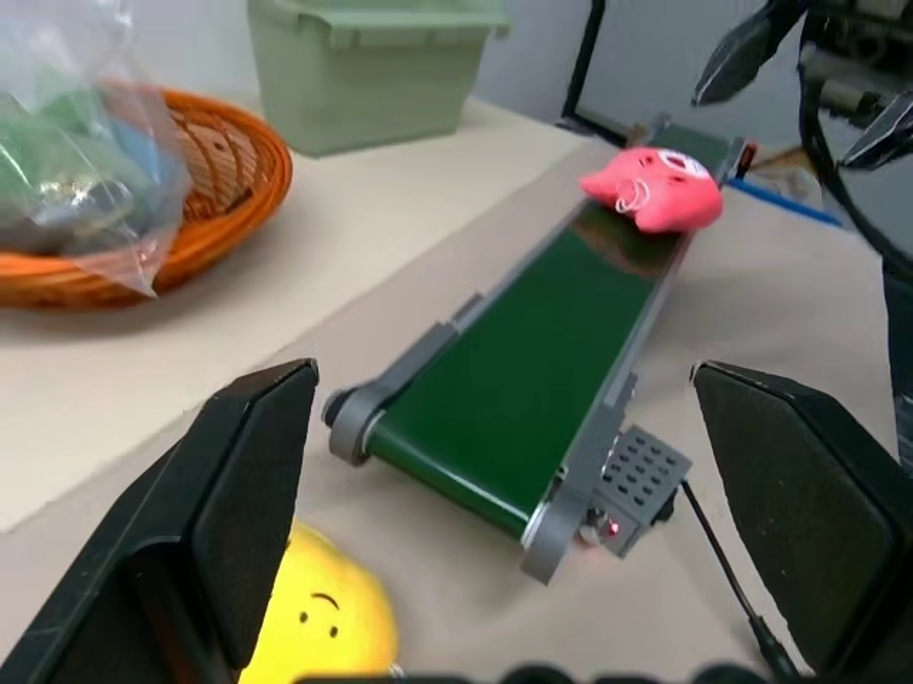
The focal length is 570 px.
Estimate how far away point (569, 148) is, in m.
0.75
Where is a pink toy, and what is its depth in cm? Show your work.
Pixel: (648, 184)
Edge pixels: (614, 158), (709, 223)
Size in pixels = √((709 − 614)² + (223 − 158)²) = 115 px
True size ≈ 8.1 cm
Depth = focal length × true size / size in pixels = 570 × 8.1 / 115 = 40.1 cm
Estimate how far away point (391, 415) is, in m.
0.23
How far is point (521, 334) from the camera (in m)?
0.29
